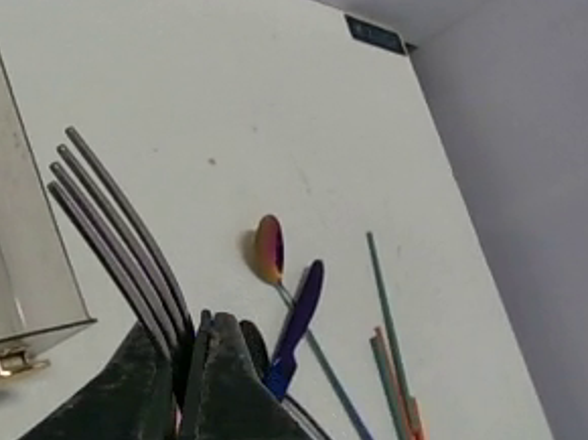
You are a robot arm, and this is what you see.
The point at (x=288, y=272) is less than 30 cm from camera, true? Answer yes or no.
no
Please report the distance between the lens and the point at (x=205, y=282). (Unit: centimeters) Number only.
57.6
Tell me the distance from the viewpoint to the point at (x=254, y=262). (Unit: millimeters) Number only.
623
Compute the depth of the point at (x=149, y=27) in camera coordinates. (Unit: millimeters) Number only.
648
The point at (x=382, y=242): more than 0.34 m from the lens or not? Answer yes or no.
yes
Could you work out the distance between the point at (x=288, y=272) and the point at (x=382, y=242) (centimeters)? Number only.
14.8
